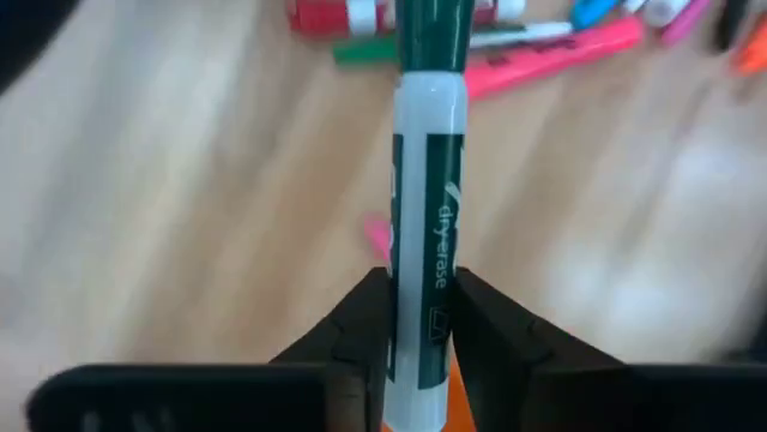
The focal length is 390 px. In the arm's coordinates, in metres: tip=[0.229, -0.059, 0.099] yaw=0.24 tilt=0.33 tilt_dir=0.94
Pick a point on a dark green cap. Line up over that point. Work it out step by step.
Dark green cap: at (434, 34)
Going straight down, the gripper lands at: (354, 226)
Error right in the picture ≈ -0.005 m, ignoring height (the point only appears right of the landing spot because of the viewpoint)
Error up in the picture ≈ 0.061 m
Picture right, in the arm's axes = (cos(yaw), sin(yaw)) = (cos(0.24), sin(0.24)) = (0.971, 0.238)
Picture up, in the arm's axes = (-sin(yaw), cos(yaw)) = (-0.238, 0.971)
Move = error right × picture right + error up × picture up = -0.005 × (0.971, 0.238) + 0.061 × (-0.238, 0.971) = (-0.019, 0.058) m
Target = tip + move = (0.229, -0.059) + (-0.019, 0.058) = (0.210, -0.001) m
Length of the move = √((-0.019)² + 0.058²) = 0.061 m
Lined up before the move (within 0.02 m)? 0.061 ≥ 0.02, so no
